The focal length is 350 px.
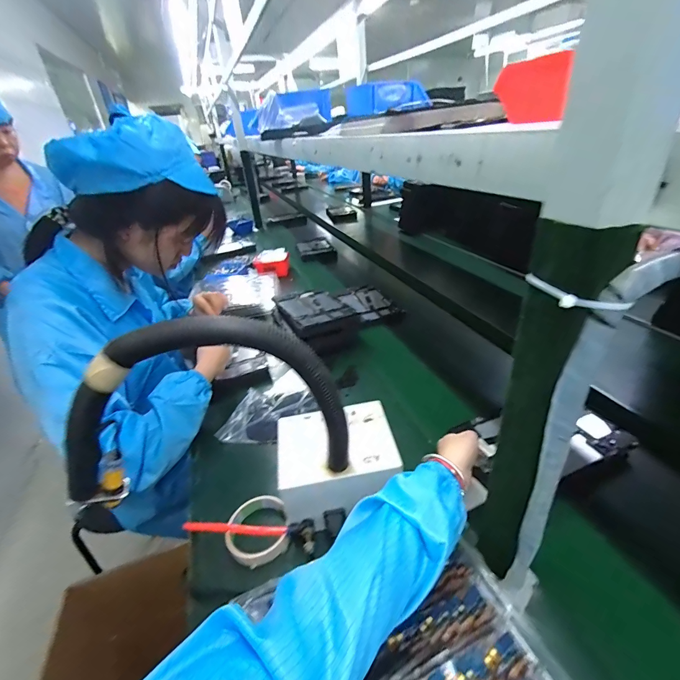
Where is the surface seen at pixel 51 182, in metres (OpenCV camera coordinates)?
(-1.190, -0.651, 1.455)

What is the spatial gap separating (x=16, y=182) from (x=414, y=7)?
2.03 metres

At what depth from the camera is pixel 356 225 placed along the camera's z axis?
227.5 centimetres

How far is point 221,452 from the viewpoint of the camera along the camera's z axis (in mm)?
797

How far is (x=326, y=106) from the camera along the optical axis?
4.660ft

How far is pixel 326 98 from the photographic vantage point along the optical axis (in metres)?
1.42

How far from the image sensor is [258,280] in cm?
124.0

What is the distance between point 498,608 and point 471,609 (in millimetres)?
28

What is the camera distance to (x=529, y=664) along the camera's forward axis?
1.059 feet

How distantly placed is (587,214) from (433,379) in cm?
55.8

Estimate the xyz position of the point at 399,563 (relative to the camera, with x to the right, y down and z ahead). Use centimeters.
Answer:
(5.1, 19.2, 30.3)

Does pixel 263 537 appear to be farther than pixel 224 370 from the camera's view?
No

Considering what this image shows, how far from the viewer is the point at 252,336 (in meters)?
0.33

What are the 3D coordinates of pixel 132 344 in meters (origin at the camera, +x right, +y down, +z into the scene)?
(-0.177, 0.004, 0.300)

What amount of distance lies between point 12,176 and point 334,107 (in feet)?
5.81

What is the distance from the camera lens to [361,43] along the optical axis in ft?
6.00

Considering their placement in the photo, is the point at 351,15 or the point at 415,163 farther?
the point at 351,15

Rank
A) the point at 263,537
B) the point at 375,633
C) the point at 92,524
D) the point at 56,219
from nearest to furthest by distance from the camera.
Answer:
the point at 375,633 → the point at 263,537 → the point at 56,219 → the point at 92,524

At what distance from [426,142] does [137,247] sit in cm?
52.0

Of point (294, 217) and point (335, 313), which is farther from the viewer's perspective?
point (294, 217)

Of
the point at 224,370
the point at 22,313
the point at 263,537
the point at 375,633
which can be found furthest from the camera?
the point at 224,370

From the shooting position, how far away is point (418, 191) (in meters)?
1.71

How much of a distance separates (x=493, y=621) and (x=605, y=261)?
13.97 inches
